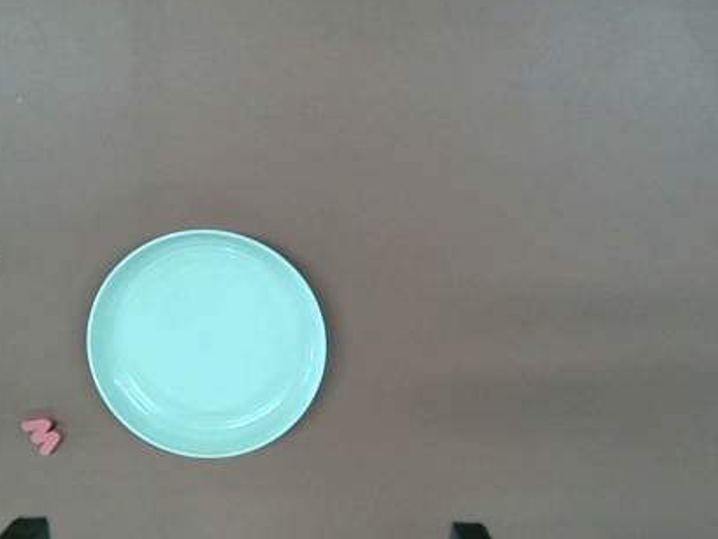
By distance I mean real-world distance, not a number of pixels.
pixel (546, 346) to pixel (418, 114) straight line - 9.0 inches
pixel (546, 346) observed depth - 23.8 inches
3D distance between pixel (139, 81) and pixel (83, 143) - 2.7 inches
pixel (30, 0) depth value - 20.3 inches
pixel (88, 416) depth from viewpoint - 23.0 inches
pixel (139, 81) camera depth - 21.1 inches
